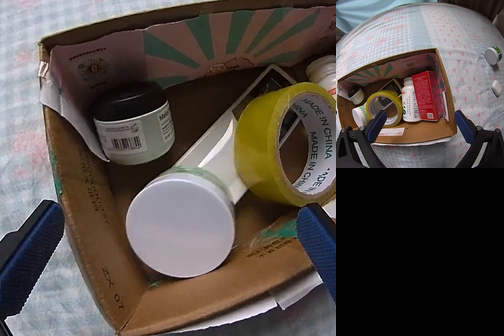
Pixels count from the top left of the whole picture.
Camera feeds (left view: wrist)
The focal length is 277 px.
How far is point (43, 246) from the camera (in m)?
0.087
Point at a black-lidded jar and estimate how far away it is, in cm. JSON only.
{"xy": [132, 124], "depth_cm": 18.4}
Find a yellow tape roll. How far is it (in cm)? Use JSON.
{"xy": [290, 142], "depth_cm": 23.7}
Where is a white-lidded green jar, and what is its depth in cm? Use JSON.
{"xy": [182, 232], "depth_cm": 15.9}
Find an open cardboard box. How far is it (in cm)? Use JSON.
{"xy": [92, 254], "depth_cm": 12.2}
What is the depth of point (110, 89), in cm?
20.6
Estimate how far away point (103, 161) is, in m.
0.207
